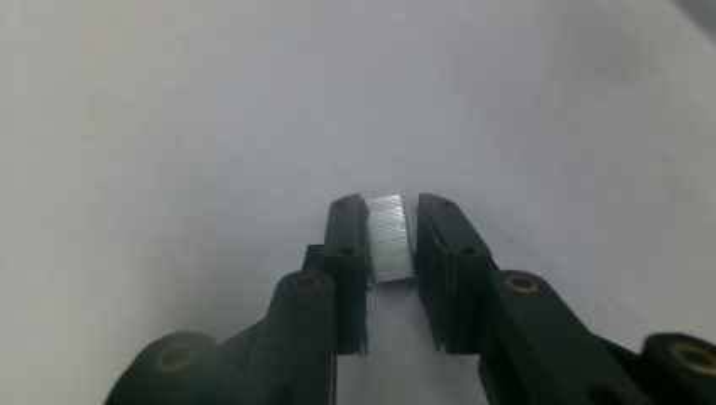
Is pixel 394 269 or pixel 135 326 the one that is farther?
pixel 135 326

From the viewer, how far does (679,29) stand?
0.395ft

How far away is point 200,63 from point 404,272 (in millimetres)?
103

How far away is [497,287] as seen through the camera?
65 millimetres

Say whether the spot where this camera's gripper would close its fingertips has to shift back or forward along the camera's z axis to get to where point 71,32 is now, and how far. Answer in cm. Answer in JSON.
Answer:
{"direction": "forward", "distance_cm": 2.3}

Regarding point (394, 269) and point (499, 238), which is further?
point (499, 238)

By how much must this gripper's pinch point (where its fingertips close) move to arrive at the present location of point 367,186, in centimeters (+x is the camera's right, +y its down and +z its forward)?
(-0.6, -1.1, 0.5)

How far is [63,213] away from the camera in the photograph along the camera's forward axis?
12.1cm

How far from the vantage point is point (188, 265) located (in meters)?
0.115

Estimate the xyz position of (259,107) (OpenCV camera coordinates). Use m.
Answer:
(-0.034, -0.032, 0.125)

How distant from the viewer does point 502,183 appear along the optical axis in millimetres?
115

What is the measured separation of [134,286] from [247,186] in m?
0.047

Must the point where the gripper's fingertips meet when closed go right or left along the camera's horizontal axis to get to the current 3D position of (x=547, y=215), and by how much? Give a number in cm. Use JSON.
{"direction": "right", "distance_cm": 4.9}

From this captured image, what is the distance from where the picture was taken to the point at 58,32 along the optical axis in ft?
0.446

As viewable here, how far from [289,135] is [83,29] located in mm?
91

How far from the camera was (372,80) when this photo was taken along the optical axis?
0.408 ft

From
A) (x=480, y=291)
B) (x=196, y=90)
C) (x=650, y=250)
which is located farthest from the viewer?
(x=196, y=90)

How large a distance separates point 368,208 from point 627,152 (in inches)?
3.36

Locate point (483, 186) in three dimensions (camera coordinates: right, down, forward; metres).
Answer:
(0.039, -0.005, 0.115)

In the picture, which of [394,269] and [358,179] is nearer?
[394,269]

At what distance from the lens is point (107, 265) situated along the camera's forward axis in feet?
0.383

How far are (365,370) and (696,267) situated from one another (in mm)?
101

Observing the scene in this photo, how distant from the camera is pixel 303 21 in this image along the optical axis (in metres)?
0.131

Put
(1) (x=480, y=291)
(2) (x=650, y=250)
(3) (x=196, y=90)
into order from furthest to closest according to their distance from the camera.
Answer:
(3) (x=196, y=90), (2) (x=650, y=250), (1) (x=480, y=291)

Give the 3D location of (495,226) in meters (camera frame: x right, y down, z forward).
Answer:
(0.042, 0.008, 0.112)

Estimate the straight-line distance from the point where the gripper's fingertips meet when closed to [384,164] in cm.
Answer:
1.9

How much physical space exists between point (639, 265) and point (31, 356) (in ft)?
0.607
